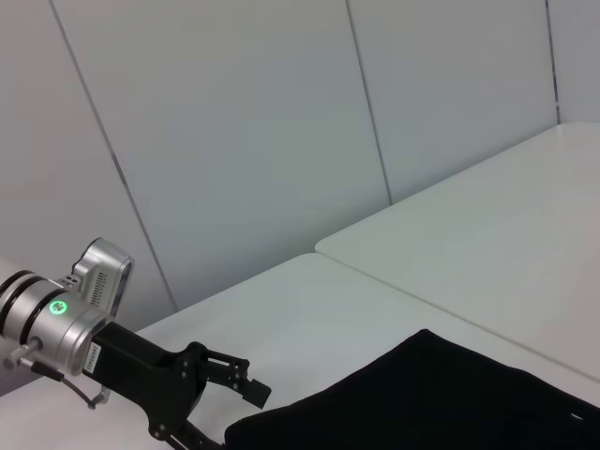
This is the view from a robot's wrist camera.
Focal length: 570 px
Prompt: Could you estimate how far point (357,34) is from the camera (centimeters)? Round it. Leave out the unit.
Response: 88

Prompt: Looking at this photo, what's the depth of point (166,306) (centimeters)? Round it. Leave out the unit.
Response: 87

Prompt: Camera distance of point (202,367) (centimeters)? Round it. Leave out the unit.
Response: 45

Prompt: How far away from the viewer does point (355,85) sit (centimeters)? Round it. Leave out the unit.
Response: 90

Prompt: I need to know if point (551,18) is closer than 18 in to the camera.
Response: no

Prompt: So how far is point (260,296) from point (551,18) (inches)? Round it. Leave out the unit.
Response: 28

